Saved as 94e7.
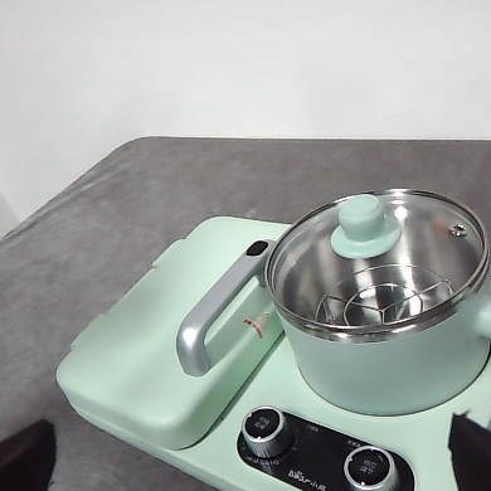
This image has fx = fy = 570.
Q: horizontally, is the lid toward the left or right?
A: Right
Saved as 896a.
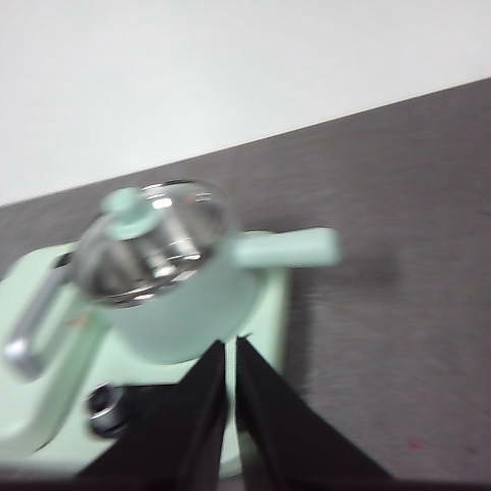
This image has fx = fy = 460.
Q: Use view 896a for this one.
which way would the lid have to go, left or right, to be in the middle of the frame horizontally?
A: Right
